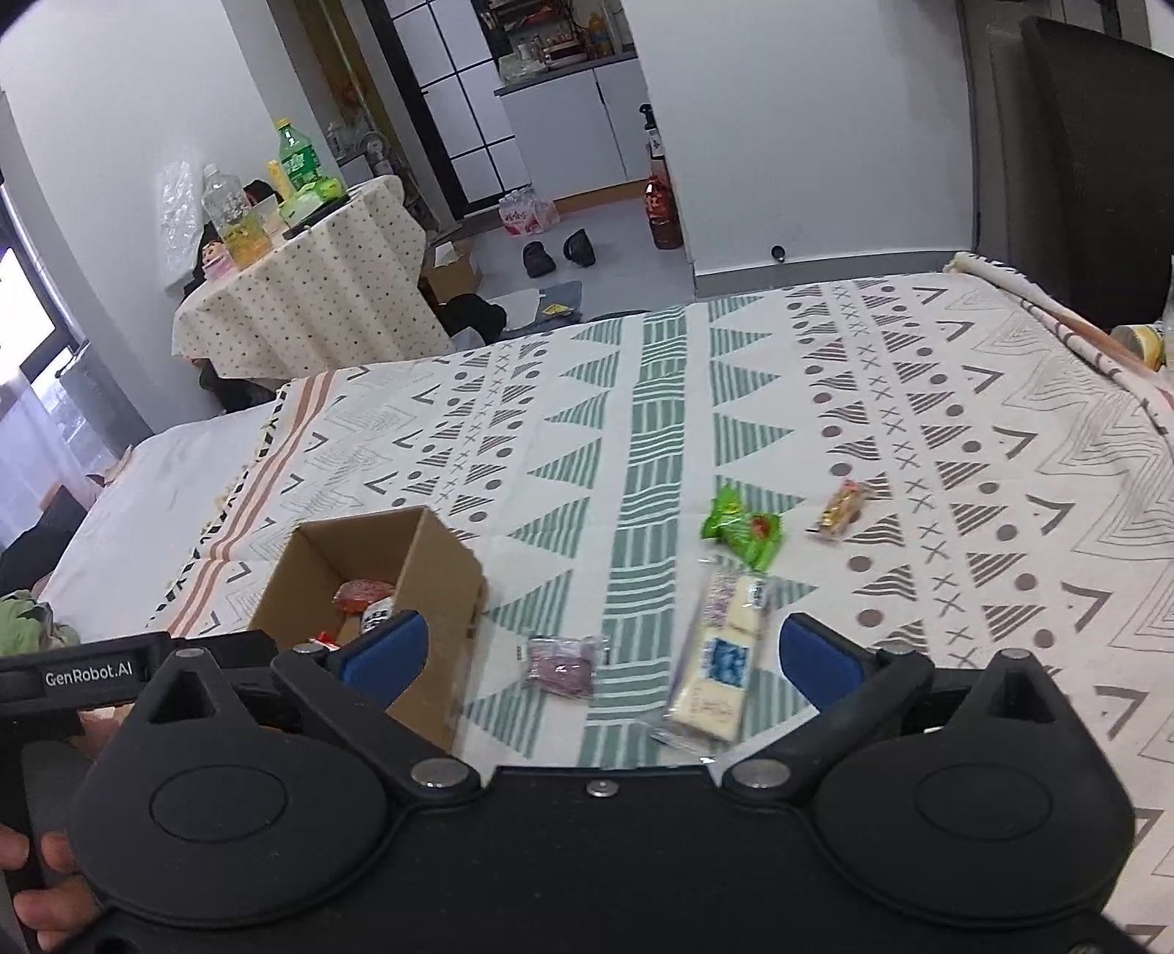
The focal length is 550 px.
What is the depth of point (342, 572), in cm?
44.7
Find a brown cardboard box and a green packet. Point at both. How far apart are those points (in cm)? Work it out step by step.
Brown cardboard box: pixel (287, 610), depth ≈ 38.5 cm
Green packet: pixel (752, 534), depth ≈ 38.5 cm
Gap in the image plane ≈ 37.2 cm
Depth gap = 38.5 − 38.5 = 0.0 cm
Total distance = √(gap in the image plane² + depth gap²) = √(37.2² + 0.0²) = 37.2 cm
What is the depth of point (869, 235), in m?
1.38
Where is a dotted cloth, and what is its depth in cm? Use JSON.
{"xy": [336, 296], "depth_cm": 90.0}
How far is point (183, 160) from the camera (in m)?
1.23
